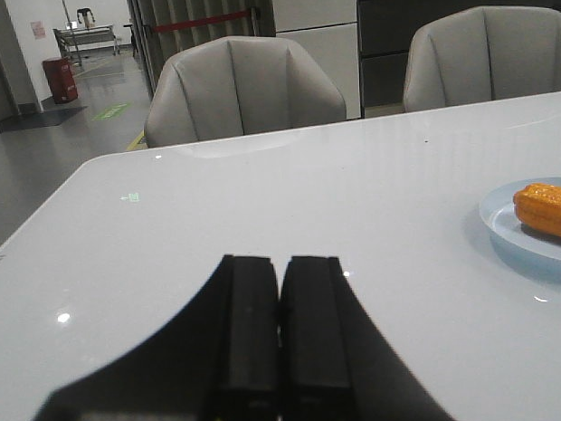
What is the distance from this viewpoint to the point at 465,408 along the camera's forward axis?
11.53 inches

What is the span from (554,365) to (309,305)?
0.973 feet

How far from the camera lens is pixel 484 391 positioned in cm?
30.2

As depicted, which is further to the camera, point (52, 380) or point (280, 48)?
point (280, 48)

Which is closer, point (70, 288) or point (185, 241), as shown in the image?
point (70, 288)

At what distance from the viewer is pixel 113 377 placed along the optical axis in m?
0.067

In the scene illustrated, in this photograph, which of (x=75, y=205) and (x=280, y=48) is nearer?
(x=75, y=205)

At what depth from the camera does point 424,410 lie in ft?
0.227

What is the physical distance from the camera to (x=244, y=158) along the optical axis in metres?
0.775

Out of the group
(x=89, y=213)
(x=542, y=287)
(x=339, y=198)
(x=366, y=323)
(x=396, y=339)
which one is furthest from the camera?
(x=89, y=213)

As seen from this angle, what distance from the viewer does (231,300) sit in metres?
0.098

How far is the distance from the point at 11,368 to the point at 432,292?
14.28 inches

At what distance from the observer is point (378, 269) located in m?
0.436

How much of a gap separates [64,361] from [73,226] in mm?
277

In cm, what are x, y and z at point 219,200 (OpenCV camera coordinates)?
(-8.7, -1.4, 62.8)

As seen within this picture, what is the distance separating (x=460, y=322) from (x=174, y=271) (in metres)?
0.284

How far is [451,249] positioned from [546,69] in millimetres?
796

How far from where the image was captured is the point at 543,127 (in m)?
0.724

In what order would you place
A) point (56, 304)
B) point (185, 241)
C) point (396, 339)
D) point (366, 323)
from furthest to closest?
point (185, 241) > point (56, 304) > point (396, 339) > point (366, 323)

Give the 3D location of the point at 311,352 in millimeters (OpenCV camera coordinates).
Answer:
(6, 25, 81)

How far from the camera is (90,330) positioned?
0.410 meters

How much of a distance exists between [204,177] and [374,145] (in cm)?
28.9

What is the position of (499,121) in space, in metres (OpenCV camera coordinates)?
(0.385, -0.156, 0.778)
